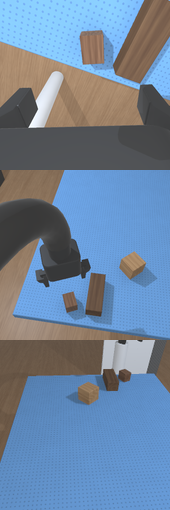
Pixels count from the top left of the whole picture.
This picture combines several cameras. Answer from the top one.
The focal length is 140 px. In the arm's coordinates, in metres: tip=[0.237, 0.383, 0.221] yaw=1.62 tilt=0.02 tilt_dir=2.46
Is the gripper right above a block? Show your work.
Block: at (92, 47)
Spot straight below the gripper: (90, 49)
Gap right in the picture ≈ 0.003 m
Gap up in the picture ≈ 0.004 m
Picture right, in the arm's axes = (cos(yaw), sin(yaw)) = (cos(1.62), sin(1.62)) = (-0.049, 0.999)
Picture up, in the arm's axes = (-sin(yaw), cos(yaw)) = (-0.999, -0.049)
Move = gap right × picture right + gap up × picture up = 0.003 × (-0.049, 0.999) + 0.004 × (-0.999, -0.049) = (-0.004, 0.003) m
New position = tip + move = (0.237, 0.383) + (-0.004, 0.003) = (0.233, 0.386) m
Distance to move = √((-0.004)² + 0.003²) = 0.005 m
Lined up (within 0.02 m)? 0.005 < 0.02, so yes
